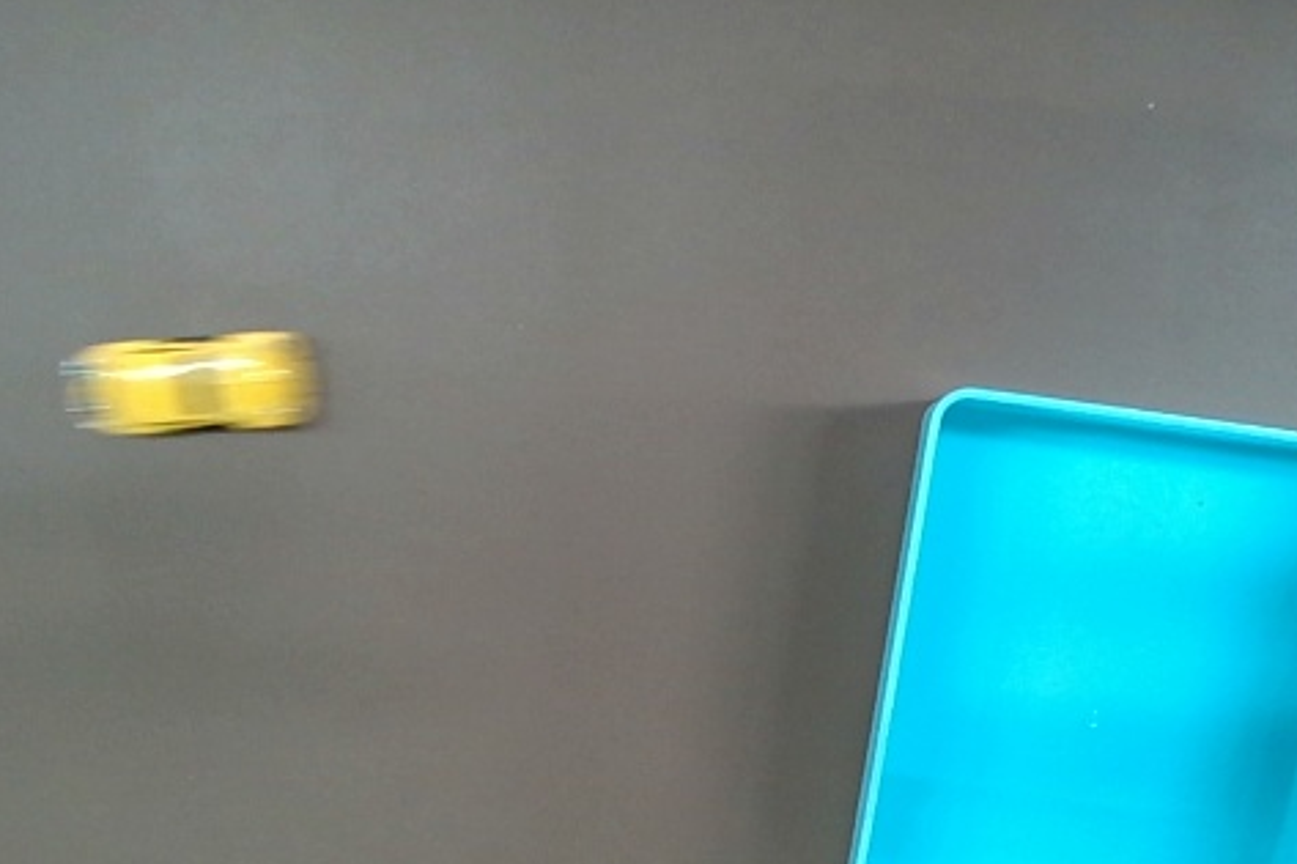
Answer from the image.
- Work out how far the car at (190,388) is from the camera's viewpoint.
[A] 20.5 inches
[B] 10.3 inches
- [A]
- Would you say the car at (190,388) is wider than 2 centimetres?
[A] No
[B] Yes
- [B]
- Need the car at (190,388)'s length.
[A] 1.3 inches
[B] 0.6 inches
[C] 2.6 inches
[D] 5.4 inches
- [D]
